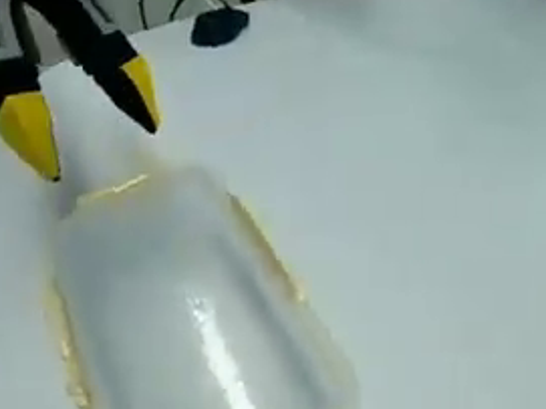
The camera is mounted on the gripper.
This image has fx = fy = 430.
Prompt: Can you tell how much farther the camera is from pixel (414, 9) than from pixel (516, 275)?
Response: ~35.5 cm

Prompt: Is pixel (75, 275) less than 20 cm away from where the picture was taken? Return a boolean.
Response: false

Prompt: Say the depth of pixel (462, 301).
Response: ~25.7 cm

Prompt: How far would I have to move to get from pixel (33, 238) to pixel (516, 275) in a straight line?
Response: ~37.7 cm

Prompt: Kindly provide the distance between pixel (208, 125) and pixel (75, 275).
Response: ~18.9 cm

Prompt: how far away is pixel (75, 51) from the camera in this shot
Response: ~23.7 cm

Prompt: What is the true 3D distance from pixel (462, 301) to pixel (75, 51)?
Response: ~29.8 cm

Prompt: Can you tell how far pixel (33, 238) is from the camera?
Response: ~30.9 cm

